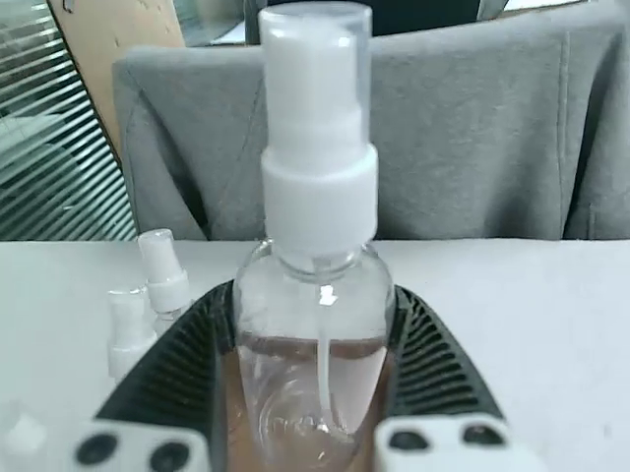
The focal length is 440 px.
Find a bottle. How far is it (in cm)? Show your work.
Position in the image: (167, 279)
Edge pixels: (147, 284), (187, 276)
Apparent size = √((187 − 147)² + (284 − 276)²) = 41 px
Actual size ≈ 2.2 cm
Depth = focal length × actual size ÷ apparent size = 440 × 2.2 ÷ 41 = 23.6 cm
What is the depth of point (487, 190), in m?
0.381
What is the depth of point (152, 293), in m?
0.226
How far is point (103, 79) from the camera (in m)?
0.874
